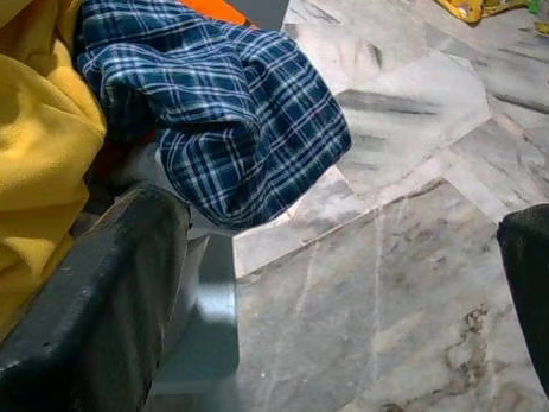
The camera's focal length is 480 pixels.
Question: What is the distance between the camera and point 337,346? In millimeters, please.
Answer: 869 mm

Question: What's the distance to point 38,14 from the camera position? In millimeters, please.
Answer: 274 mm

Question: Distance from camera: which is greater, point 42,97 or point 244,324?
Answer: point 244,324

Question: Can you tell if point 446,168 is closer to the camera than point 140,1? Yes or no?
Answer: no

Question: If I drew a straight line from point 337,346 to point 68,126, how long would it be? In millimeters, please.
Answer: 719 mm

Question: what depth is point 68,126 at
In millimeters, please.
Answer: 253 mm

